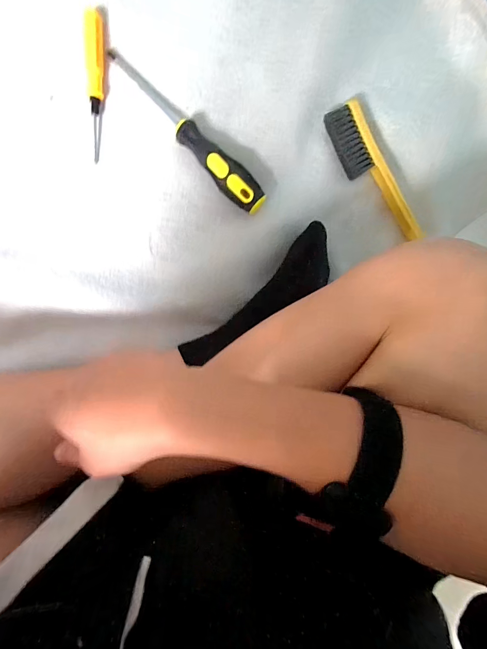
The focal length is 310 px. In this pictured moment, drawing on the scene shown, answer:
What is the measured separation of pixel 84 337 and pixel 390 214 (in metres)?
0.35

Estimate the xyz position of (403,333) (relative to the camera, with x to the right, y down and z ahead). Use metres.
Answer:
(0.102, 0.005, 0.197)

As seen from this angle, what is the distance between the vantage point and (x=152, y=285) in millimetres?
339

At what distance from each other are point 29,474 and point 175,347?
177 millimetres

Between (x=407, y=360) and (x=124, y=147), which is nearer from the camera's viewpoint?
(x=407, y=360)

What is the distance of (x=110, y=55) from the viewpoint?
0.30 m

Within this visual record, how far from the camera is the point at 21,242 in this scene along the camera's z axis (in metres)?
0.32

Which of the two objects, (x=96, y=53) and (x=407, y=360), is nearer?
(x=407, y=360)

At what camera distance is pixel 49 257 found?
329 mm

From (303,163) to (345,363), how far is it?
0.711ft

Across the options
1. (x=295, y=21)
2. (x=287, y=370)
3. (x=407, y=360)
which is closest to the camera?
(x=407, y=360)

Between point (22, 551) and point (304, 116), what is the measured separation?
462 millimetres

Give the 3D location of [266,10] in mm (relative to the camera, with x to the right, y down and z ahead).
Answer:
(22, -298, 295)

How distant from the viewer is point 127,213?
0.33 metres

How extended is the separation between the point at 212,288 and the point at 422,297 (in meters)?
0.21

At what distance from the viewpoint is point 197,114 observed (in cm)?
31.3

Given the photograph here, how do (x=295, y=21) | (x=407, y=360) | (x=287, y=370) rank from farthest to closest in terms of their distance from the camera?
(x=295, y=21)
(x=287, y=370)
(x=407, y=360)

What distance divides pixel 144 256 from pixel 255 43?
0.771ft

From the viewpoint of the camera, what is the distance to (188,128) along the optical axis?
0.30 metres

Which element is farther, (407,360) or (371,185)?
(371,185)

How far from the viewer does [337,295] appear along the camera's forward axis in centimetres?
23.9

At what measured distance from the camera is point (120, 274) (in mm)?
337

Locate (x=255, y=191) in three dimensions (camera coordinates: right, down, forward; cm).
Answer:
(1.2, -13.0, 30.4)
